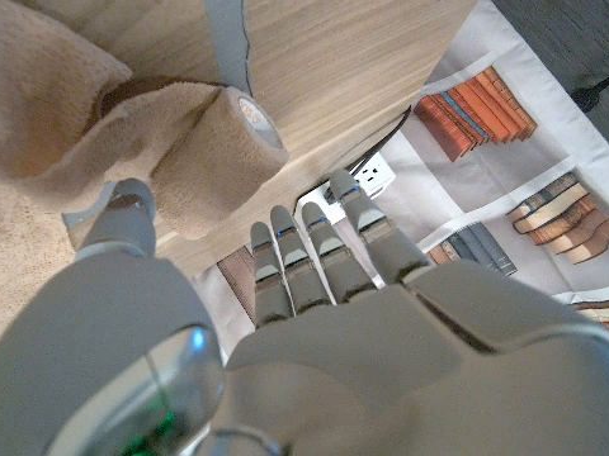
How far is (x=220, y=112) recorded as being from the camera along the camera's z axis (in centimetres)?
13.9

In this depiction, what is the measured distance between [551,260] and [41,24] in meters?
0.568

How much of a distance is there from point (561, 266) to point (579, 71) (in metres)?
1.180

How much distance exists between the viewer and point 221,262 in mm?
429

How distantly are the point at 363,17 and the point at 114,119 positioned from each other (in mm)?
154

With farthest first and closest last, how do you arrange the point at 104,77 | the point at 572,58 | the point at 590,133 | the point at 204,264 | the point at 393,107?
the point at 572,58, the point at 590,133, the point at 204,264, the point at 393,107, the point at 104,77

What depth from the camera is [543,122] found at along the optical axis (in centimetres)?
50.8

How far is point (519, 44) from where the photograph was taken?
19.94 inches

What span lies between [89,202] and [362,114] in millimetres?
252

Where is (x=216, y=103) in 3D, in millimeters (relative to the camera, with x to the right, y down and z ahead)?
(-46, -59, 143)

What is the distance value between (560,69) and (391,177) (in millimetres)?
1297

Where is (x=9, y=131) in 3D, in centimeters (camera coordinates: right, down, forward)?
(-8.2, -2.5, 7.0)

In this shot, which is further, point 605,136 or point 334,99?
point 605,136

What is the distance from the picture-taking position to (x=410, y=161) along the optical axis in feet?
1.547

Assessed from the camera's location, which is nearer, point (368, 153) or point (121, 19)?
point (121, 19)

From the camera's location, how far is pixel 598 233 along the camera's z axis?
1.454 ft

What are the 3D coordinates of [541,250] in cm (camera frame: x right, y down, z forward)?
(33.2, 3.0, 44.6)

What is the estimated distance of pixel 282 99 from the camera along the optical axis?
7.62 inches

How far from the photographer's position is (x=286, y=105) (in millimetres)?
202

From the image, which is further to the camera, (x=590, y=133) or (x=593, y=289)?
(x=590, y=133)

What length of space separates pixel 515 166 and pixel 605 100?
1163 mm

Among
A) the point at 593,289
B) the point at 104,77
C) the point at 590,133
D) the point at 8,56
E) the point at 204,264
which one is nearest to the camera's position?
the point at 8,56

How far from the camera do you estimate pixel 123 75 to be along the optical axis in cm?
10.5
